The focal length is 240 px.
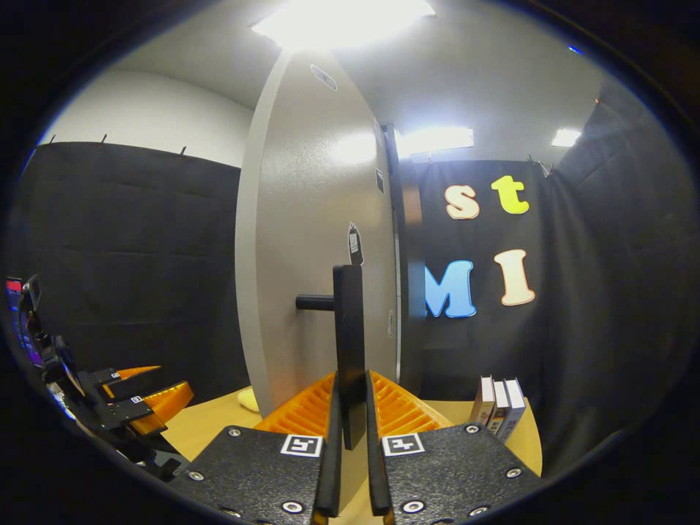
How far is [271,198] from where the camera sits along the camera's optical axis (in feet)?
0.38

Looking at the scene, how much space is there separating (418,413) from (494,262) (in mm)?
1032

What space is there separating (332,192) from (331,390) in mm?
165

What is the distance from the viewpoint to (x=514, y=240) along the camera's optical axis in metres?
0.89

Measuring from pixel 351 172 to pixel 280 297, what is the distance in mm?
181

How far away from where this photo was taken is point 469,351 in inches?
33.16

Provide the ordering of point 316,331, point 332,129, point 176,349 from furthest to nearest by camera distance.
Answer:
point 176,349 → point 332,129 → point 316,331

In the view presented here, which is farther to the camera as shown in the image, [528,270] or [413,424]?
[528,270]

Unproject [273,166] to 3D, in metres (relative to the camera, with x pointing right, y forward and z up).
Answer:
(-0.043, 0.117, 0.062)

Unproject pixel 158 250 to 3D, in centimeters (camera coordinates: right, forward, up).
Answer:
(-78.0, 71.3, 6.2)

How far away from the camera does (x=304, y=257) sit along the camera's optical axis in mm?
142

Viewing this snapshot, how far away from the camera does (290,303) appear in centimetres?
12.3

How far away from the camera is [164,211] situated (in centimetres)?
73.4

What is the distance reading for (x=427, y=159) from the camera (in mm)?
1209

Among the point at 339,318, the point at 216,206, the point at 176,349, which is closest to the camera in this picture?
the point at 339,318

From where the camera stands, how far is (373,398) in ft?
0.33

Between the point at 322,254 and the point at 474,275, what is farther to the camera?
the point at 474,275

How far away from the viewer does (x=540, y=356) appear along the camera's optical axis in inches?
26.53

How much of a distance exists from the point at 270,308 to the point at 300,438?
7.1 centimetres

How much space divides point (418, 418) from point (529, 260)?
1.08 metres

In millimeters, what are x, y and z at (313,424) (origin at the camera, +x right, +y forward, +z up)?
(-16, 79, -81)

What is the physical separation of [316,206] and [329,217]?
20mm
